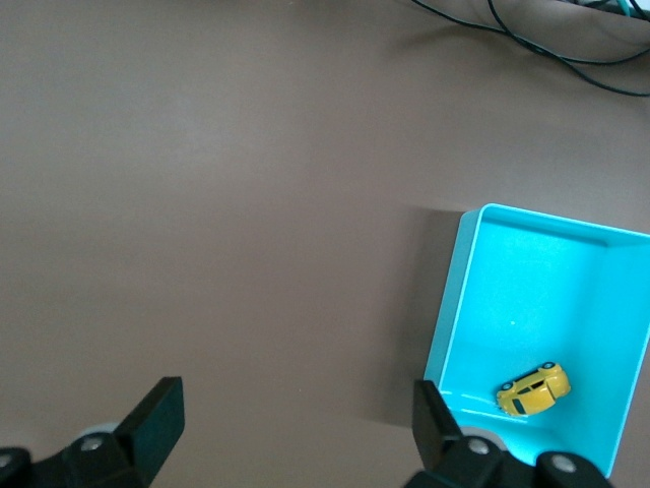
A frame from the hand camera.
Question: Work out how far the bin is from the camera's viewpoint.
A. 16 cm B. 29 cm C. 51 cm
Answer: C

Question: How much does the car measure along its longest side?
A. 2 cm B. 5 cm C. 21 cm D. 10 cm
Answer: D

